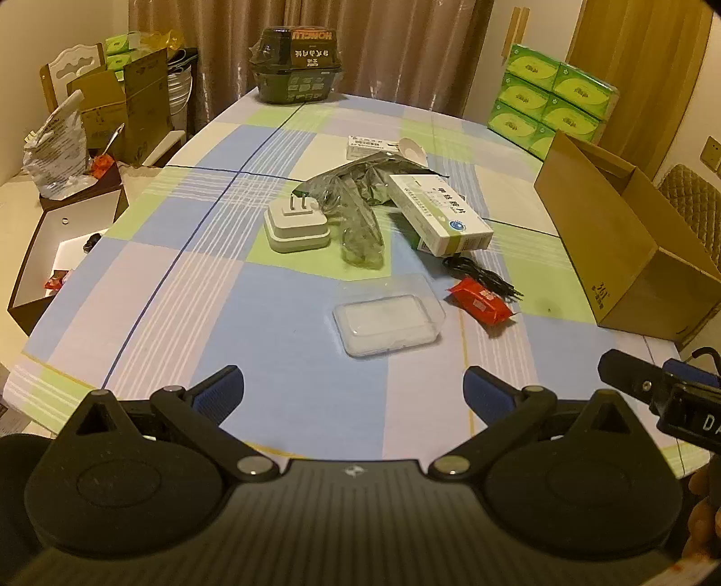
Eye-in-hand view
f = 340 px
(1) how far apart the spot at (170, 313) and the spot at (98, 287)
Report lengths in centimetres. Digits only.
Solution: 9.7
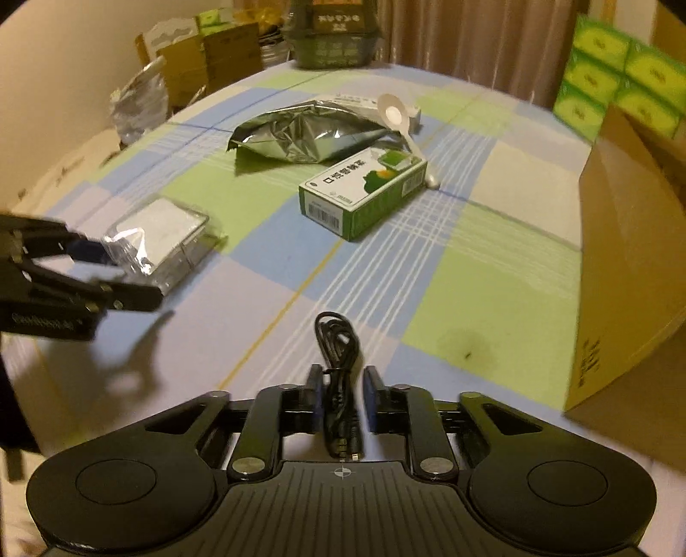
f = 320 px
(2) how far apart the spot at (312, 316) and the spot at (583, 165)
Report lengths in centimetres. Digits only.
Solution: 46.3
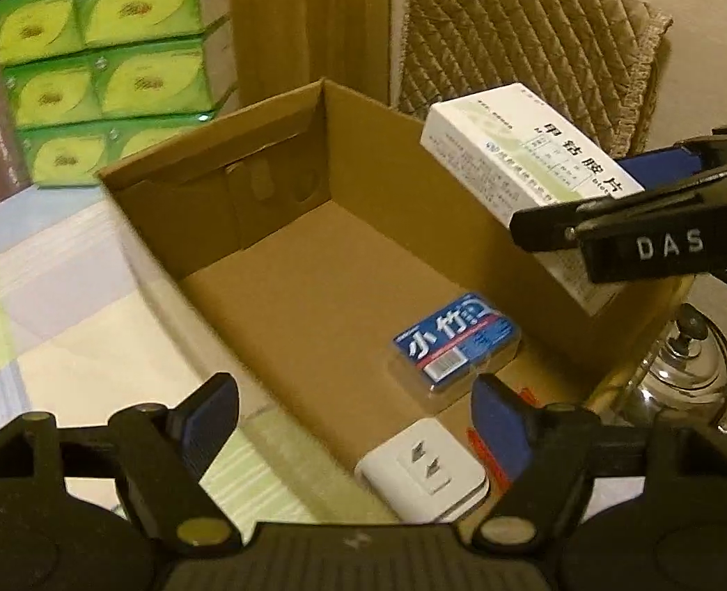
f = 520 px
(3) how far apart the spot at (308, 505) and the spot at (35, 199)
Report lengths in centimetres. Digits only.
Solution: 49.9
